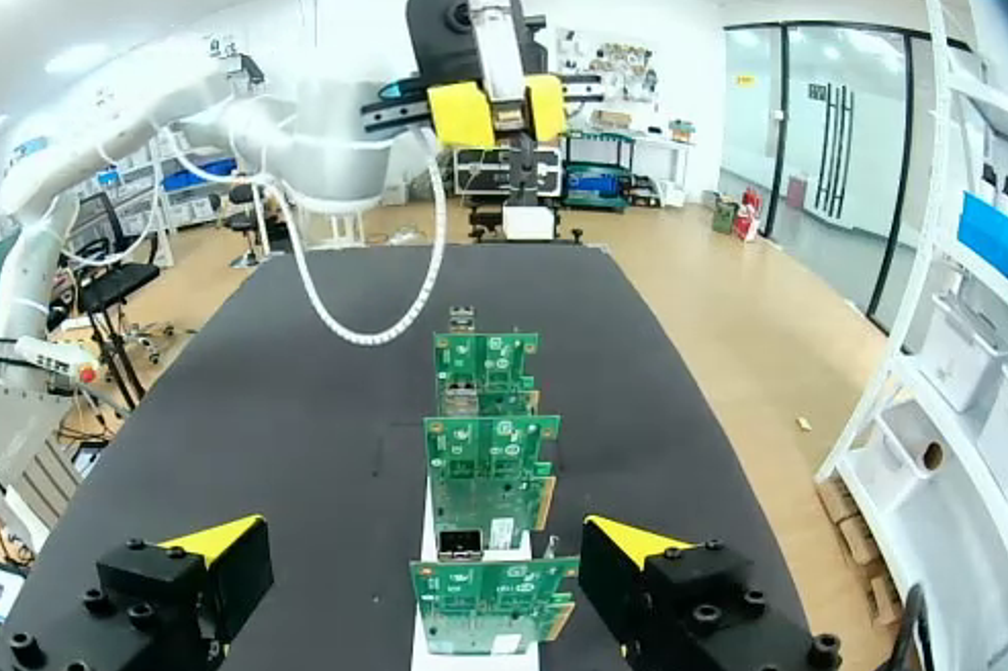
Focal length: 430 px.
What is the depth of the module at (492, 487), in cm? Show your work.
True size ≈ 6.7 cm
Edge pixels: (433, 489), (553, 486)
Size in the image = sqrt((553 - 433)^2 + (489 - 486)^2) = 120 px
Depth = focal length * true size / size in the image = 430 * 6.7 / 120 = 24.0 cm
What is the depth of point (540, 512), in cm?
24.4
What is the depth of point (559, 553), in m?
0.292
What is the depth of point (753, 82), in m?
2.644
